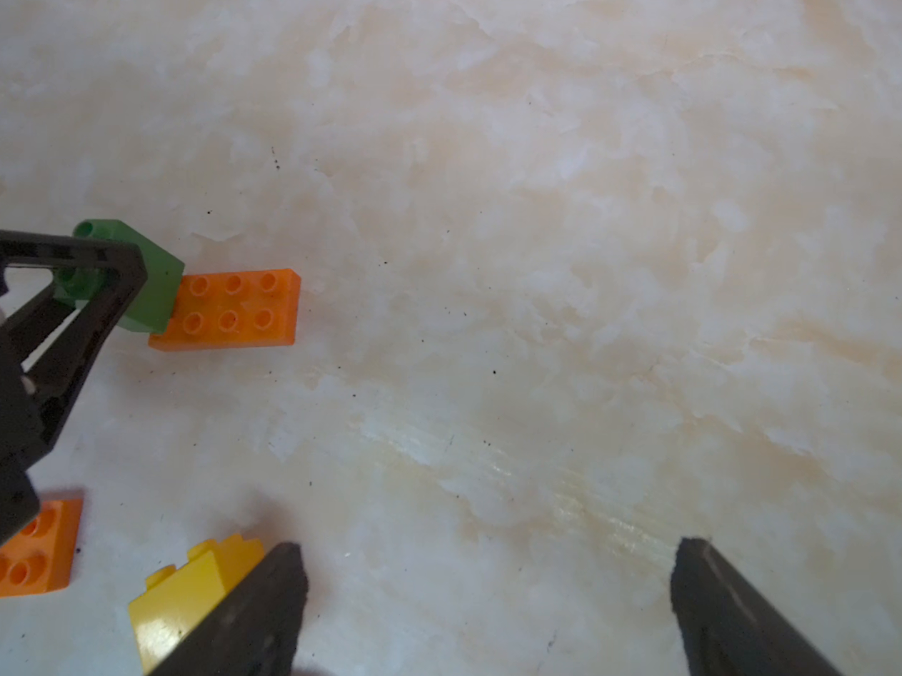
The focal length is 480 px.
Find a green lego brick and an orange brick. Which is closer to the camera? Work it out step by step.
Green lego brick: pixel (74, 282), depth: about 16.8 cm
Orange brick: pixel (236, 308), depth: about 21.2 cm
Comparison: 16.8 < 21.2
Closer: green lego brick
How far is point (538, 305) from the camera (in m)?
0.218
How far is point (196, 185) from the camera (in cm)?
25.3
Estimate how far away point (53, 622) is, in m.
0.190
